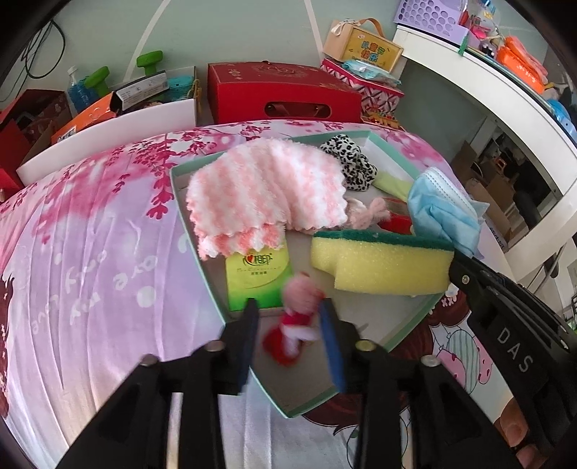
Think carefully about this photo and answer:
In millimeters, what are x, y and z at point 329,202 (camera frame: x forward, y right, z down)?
(168, 33, -35)

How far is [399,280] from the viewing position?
106mm

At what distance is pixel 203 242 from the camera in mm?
138

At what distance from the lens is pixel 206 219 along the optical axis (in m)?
0.137

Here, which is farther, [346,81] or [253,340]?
[346,81]

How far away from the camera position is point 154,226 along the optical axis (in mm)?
181

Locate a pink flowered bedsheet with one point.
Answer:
(89, 252)

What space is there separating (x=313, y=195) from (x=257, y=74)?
1.227ft

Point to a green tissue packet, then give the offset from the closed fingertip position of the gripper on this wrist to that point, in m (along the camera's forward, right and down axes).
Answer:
[258, 279], offset (0.016, -0.019, -0.014)

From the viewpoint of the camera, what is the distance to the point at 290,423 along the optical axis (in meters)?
0.117

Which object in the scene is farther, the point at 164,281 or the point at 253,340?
the point at 164,281

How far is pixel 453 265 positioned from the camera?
10.0 centimetres

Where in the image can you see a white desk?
(487, 83)

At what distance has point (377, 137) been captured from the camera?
0.289 m

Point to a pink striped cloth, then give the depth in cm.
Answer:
[259,187], 16.3 cm

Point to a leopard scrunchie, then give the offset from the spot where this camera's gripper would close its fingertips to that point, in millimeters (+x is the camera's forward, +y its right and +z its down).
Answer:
(349, 161), offset (91, 68, -128)

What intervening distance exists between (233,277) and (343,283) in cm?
7.2

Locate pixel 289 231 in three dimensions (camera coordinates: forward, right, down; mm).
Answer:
(197, 2, -15)

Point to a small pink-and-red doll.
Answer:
(301, 301)

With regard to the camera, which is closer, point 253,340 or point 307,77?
point 253,340

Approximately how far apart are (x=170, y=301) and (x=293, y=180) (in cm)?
13.8

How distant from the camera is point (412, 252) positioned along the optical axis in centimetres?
10.3
